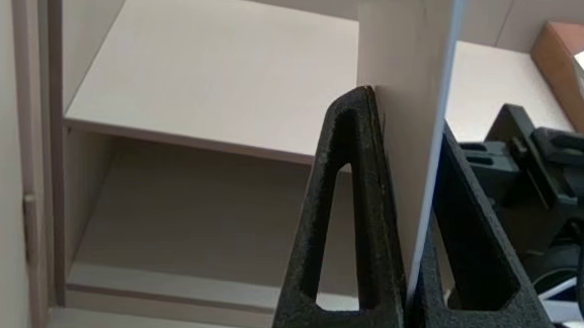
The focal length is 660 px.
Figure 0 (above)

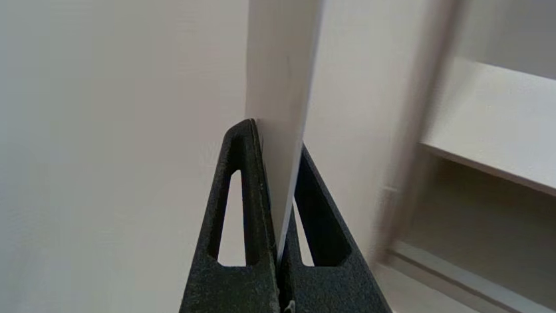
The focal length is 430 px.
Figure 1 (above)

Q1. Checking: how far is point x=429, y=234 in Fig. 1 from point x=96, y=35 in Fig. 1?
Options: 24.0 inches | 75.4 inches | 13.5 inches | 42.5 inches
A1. 42.5 inches

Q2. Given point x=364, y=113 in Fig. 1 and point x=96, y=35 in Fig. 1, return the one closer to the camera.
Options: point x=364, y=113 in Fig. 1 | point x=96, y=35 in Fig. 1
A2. point x=96, y=35 in Fig. 1

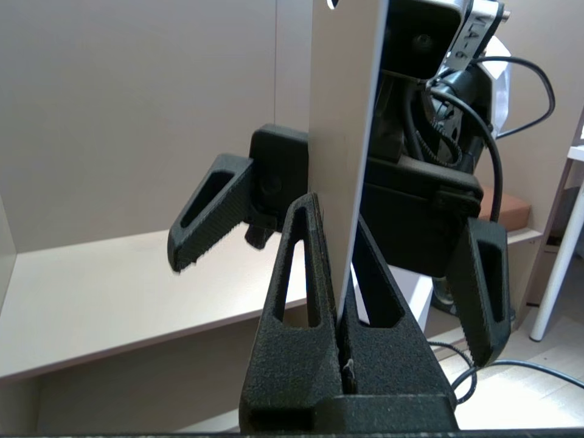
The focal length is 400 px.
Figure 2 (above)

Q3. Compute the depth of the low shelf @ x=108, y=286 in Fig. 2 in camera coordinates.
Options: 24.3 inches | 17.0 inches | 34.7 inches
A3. 34.7 inches

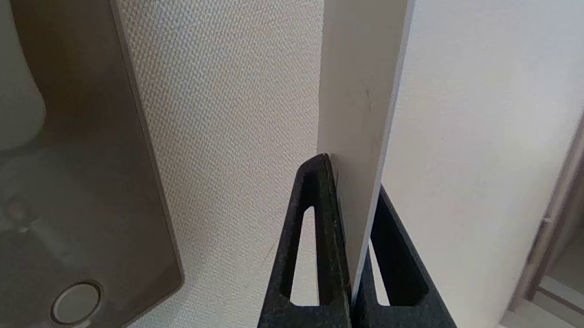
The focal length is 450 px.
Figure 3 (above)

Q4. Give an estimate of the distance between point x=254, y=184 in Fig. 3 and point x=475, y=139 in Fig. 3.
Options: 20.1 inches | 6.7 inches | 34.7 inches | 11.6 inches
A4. 11.6 inches

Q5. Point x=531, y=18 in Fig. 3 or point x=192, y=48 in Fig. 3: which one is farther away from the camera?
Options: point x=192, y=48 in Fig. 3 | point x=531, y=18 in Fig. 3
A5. point x=531, y=18 in Fig. 3

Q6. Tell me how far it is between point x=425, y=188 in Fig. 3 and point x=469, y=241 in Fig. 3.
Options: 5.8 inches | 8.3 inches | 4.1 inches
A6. 8.3 inches

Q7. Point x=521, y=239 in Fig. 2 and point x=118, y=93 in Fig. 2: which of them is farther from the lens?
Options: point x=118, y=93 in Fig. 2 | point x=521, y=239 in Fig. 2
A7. point x=521, y=239 in Fig. 2

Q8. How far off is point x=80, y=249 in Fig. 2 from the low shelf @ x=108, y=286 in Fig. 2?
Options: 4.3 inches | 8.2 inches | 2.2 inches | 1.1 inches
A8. 8.2 inches

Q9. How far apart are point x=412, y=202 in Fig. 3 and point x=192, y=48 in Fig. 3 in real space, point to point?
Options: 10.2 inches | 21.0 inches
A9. 10.2 inches

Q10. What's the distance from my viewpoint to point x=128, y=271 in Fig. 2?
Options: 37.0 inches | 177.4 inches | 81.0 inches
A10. 37.0 inches

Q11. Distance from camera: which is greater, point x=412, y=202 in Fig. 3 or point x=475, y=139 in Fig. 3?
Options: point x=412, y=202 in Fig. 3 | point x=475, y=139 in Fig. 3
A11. point x=475, y=139 in Fig. 3

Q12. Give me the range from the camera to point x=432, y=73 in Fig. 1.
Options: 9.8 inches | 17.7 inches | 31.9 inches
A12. 31.9 inches

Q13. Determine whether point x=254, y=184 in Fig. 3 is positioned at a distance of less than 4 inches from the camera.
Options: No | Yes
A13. No

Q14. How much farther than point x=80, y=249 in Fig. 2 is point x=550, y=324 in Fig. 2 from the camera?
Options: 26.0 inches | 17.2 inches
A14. 17.2 inches

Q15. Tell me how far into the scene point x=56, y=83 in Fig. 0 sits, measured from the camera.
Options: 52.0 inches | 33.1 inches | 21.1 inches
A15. 33.1 inches

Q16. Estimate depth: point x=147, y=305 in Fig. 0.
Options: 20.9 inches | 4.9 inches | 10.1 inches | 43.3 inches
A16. 43.3 inches

